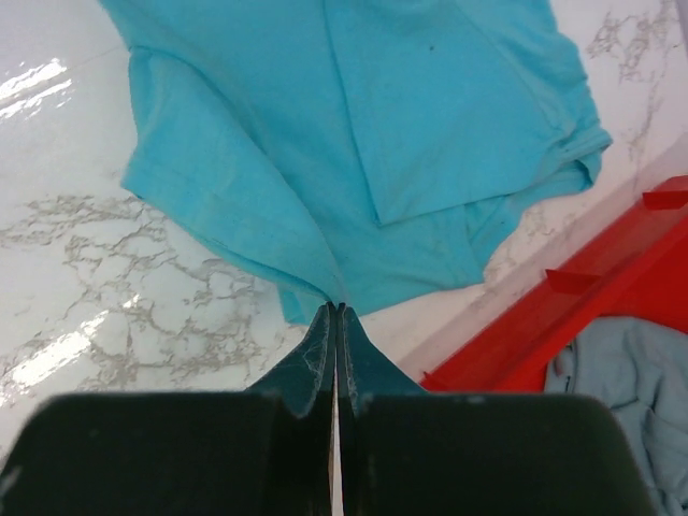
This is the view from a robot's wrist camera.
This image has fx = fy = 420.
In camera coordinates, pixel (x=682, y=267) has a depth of 0.454 m.
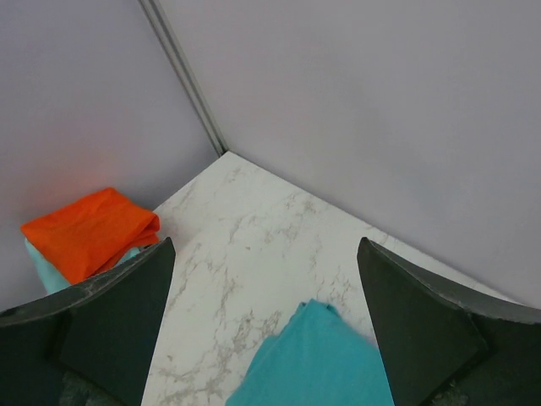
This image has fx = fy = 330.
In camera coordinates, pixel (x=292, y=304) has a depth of 0.532 m.
